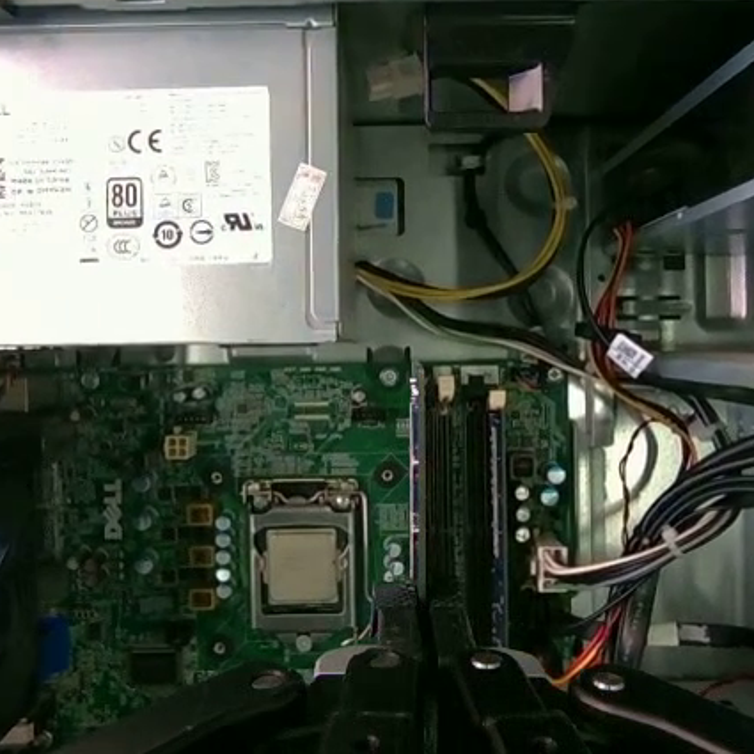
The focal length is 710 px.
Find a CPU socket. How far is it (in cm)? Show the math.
Pixel: (307, 527)
Endpoints: (304, 481), (304, 632)
Span in the image = 632 - 481 = 151 px
True span ≈ 6.5 cm
Depth = focal length · true span / span in the image = 710 · 6.5 / 151 = 30.6 cm
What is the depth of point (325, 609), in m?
0.303
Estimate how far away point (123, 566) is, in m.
0.308
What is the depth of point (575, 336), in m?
0.314
